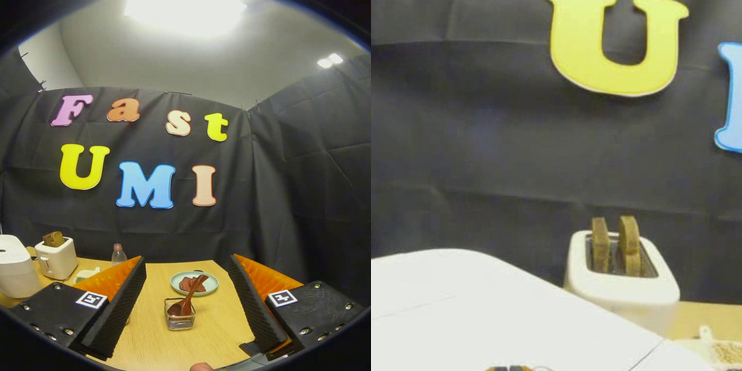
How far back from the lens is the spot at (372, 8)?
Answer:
79.5 centimeters
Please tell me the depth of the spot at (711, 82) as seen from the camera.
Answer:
73.8 centimeters
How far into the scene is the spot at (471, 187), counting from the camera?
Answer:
79.7 centimeters
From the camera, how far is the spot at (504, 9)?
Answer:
76.2 centimeters
